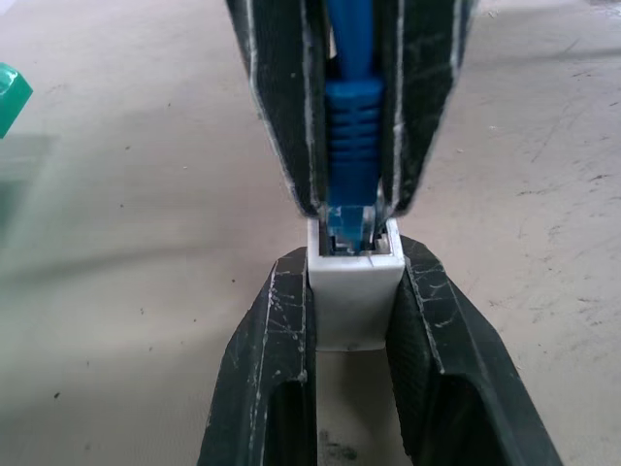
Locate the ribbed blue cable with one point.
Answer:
[351,125]

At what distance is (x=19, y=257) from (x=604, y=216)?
0.177 metres

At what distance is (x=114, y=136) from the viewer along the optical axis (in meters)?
0.158

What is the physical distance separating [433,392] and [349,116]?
0.045 m

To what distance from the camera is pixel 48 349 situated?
3.86 inches

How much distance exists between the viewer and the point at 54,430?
3.39 inches

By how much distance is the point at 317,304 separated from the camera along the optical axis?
0.079 m

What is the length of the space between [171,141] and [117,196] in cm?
3.2

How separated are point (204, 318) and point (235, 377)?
4.2 cm

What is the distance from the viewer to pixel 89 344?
98 mm

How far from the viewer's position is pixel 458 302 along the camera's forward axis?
0.068m

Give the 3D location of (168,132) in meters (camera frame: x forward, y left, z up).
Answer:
(0.156, 0.058, 0.041)

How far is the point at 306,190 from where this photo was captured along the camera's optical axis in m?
0.062

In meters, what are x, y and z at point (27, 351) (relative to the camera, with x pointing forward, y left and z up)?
(0.098, 0.073, -0.031)

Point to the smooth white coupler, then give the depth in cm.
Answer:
[353, 302], 7.8 cm

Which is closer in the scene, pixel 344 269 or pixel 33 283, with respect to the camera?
pixel 344 269

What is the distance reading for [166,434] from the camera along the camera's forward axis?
83 millimetres

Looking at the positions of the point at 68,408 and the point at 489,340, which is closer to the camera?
the point at 489,340

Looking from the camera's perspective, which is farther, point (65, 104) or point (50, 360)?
point (65, 104)
